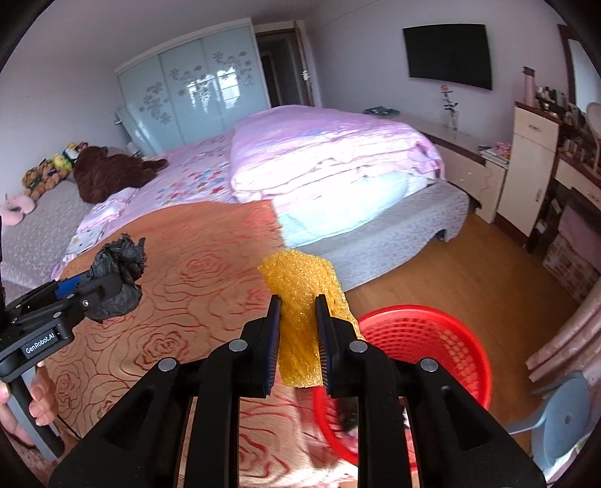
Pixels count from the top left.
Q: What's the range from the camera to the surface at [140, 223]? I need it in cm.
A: 51.1
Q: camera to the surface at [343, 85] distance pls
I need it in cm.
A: 278.4
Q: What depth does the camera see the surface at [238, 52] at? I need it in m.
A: 2.479
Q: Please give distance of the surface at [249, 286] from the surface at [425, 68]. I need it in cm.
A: 220.3
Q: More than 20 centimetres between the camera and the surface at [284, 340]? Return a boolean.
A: false
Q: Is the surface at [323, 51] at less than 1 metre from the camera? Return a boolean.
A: false
